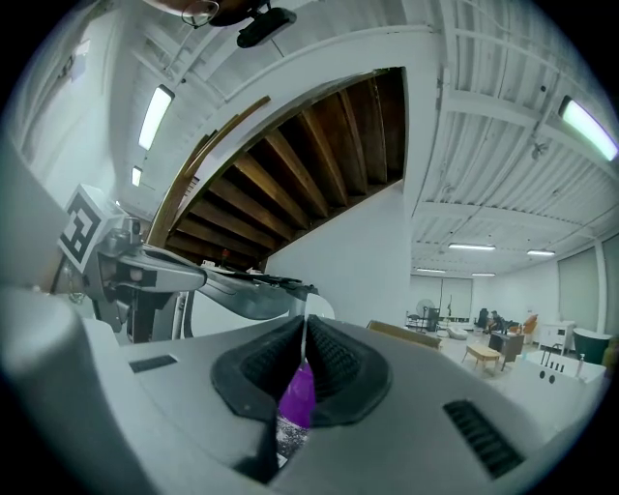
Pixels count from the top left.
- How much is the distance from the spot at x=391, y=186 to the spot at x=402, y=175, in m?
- 0.204 m
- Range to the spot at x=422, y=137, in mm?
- 886 mm
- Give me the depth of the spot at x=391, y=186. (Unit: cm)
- 165.9 cm
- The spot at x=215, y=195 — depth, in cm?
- 107.1 cm
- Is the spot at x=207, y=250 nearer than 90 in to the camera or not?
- Yes
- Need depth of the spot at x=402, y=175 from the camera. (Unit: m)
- 1.559 m
